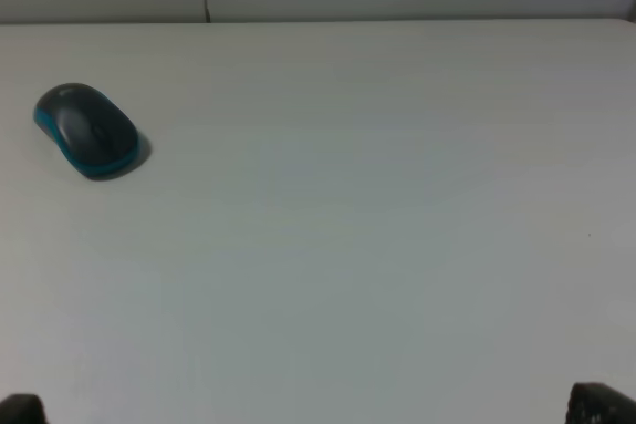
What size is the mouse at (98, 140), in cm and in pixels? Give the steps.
Physical size ≈ 7.9 cm
Edges: (49, 91), (125, 167)
Size in the image = √((125 − 49)² + (167 − 91)²) = 107 px
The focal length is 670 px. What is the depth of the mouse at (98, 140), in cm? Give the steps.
Distance = focal length × physical size / size in the image = 670 × 7.9 / 107 = 49.5 cm
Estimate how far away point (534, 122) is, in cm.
58.0
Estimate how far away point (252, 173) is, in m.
0.537
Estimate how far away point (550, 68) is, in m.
0.631
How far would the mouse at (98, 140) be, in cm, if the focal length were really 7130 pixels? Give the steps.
Distance = focal length × physical size / size in the image = 7130 × 7.9 / 107 = 526.4 cm
